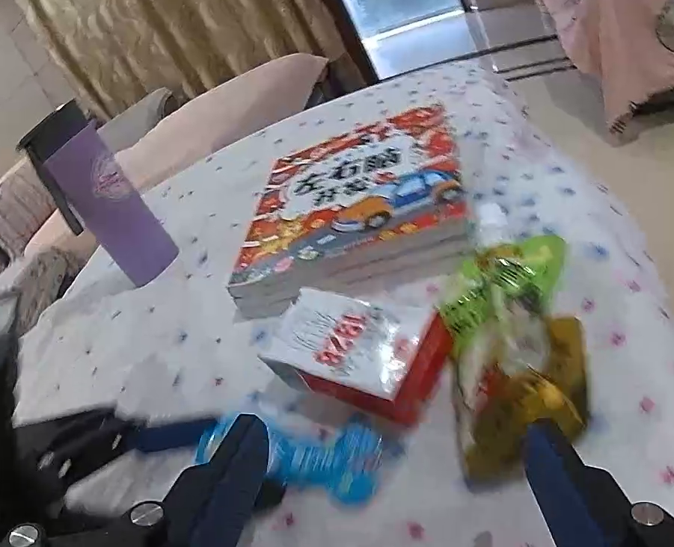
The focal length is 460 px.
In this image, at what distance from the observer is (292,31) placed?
1969 mm

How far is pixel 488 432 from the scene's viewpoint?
0.496 ft

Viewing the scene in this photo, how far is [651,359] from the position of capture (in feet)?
0.515

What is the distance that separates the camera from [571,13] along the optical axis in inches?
42.93

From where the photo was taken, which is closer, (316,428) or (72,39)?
(316,428)

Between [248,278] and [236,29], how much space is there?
86.34 inches

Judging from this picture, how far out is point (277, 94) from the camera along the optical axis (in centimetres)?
166.1

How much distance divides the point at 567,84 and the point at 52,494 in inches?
70.81

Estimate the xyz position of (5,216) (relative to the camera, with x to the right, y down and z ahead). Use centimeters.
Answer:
(-163.3, -30.2, 181.4)

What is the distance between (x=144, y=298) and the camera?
420 mm

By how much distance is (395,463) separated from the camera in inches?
7.34

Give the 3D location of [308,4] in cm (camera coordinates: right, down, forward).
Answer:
(-16.6, -125.7, 189.3)

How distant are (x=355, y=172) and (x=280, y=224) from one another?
0.224 feet

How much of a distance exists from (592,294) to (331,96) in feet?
6.817

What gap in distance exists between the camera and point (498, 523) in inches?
5.72

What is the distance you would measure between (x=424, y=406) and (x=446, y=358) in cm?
2.5

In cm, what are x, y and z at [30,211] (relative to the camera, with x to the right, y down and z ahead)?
(-154.5, -33.1, 192.0)

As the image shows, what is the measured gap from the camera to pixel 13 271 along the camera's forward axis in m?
1.619

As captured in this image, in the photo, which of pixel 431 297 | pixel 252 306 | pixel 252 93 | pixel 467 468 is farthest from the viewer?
pixel 252 93

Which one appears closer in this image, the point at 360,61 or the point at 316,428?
the point at 316,428

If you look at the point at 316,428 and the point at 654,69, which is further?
the point at 654,69

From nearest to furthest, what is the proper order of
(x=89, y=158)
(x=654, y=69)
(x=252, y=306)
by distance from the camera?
1. (x=252, y=306)
2. (x=89, y=158)
3. (x=654, y=69)

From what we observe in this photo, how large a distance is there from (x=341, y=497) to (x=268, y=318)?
0.143m
